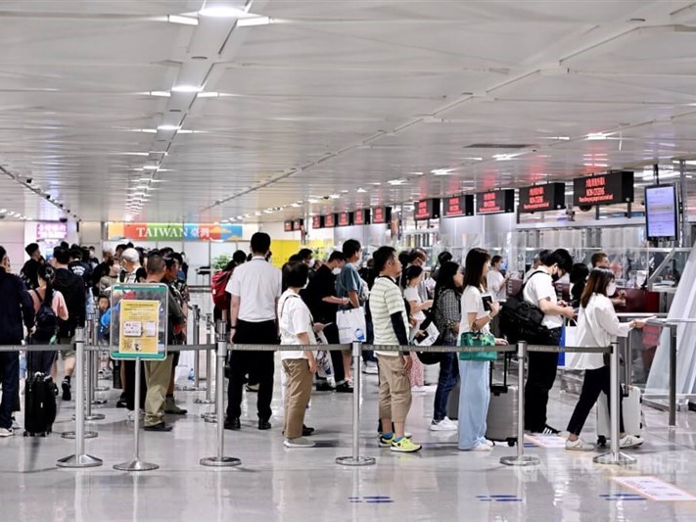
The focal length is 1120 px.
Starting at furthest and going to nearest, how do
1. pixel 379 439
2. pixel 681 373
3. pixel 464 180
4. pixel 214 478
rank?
pixel 464 180, pixel 681 373, pixel 379 439, pixel 214 478

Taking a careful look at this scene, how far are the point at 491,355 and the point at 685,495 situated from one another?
2194mm

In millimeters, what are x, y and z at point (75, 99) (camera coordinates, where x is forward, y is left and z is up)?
(11200, 2734, 1623)

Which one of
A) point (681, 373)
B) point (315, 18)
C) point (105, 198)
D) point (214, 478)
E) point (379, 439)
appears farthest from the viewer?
point (105, 198)

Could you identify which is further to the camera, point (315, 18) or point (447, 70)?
point (447, 70)

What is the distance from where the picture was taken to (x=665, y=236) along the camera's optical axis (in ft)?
53.4

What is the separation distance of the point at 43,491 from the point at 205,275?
39.7 metres

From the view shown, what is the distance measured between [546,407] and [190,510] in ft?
18.9

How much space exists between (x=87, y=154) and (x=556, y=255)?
28.3ft

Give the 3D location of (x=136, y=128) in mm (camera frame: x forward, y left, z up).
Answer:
(13935, 2642, 1651)

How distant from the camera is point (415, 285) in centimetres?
1393

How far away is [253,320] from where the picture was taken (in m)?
11.3

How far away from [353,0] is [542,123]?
6847 millimetres

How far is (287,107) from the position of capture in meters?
11.8

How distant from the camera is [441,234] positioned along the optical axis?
3096 centimetres

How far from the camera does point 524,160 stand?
17.7 meters

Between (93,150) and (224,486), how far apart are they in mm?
9149

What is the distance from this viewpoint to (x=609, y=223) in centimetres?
1955

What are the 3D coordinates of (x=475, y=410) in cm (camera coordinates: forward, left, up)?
(1049, -120, -141)

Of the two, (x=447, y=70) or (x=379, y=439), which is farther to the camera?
(x=379, y=439)

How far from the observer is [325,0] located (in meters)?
6.66

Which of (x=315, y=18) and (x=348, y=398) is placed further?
(x=348, y=398)

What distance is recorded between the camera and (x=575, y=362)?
12.7 meters
